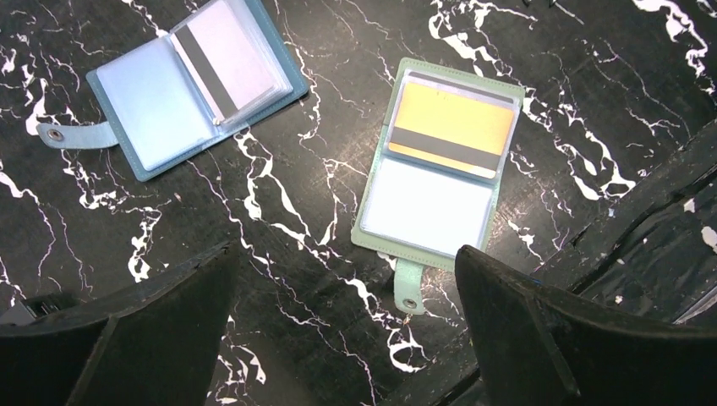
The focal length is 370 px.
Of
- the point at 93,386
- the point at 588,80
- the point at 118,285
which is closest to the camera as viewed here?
the point at 93,386

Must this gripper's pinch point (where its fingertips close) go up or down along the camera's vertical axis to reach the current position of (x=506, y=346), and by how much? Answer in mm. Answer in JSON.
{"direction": "down", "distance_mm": 21}

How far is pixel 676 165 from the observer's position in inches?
13.09

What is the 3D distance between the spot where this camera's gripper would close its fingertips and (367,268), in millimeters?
171

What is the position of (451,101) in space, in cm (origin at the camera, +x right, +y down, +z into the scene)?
(8.9, -9.4, 32.6)

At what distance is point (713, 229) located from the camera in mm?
322

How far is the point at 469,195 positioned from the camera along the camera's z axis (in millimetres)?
317

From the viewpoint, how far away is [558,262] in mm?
317

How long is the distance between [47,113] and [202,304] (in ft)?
1.16

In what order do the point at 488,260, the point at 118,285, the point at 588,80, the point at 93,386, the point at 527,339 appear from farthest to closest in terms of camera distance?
the point at 588,80 > the point at 118,285 > the point at 488,260 > the point at 527,339 > the point at 93,386

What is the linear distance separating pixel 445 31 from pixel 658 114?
0.21 meters

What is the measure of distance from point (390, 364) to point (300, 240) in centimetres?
12.9

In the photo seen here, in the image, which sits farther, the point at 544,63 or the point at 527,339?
the point at 544,63

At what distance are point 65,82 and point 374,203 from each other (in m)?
0.32

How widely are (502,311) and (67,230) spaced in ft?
1.21

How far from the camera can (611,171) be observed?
0.33m

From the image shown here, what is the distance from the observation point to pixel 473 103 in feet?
1.07

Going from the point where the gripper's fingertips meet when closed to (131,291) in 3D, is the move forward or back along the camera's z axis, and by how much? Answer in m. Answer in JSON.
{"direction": "back", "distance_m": 0.057}

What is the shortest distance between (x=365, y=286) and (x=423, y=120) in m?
0.15

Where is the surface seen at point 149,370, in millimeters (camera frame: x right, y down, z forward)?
(-47, 38, 83)

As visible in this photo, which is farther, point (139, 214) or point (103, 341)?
point (139, 214)

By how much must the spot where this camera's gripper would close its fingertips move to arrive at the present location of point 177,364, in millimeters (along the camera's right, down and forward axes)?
(-44, 24, -53)

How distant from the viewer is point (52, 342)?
0.06m

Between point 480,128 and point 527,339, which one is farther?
point 480,128

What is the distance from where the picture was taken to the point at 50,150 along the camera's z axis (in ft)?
1.10

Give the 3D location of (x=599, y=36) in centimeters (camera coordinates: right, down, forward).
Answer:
(24.2, -16.6, 35.3)

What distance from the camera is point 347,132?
0.34 m
